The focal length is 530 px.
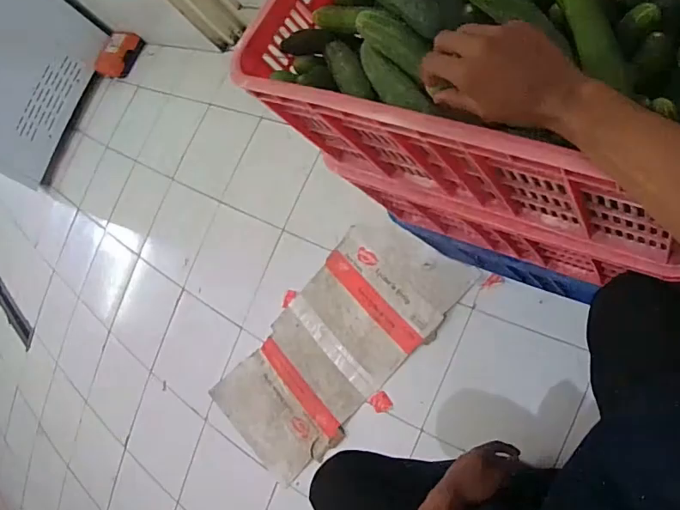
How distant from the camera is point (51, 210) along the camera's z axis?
91.84 inches

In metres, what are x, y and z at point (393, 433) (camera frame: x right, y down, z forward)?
(0.107, 0.404, 1.147)

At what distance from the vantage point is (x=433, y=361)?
1.146 meters

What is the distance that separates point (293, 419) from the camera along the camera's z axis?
128.5cm

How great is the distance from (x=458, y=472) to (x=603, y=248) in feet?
1.091

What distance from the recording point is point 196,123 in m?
1.824

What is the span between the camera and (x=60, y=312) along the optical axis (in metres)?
2.019

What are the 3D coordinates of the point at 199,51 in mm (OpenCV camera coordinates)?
(-599, -789, 1974)

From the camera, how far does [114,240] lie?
1.924 m

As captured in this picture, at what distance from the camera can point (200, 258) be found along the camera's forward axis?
161.9 cm

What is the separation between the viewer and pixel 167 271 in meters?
1.687

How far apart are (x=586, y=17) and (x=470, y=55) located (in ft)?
0.586

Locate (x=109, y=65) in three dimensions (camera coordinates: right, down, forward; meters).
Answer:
(-1.150, -0.846, 2.248)

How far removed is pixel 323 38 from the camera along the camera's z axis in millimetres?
726

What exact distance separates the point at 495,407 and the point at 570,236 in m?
0.558

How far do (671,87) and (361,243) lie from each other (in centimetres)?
95.7
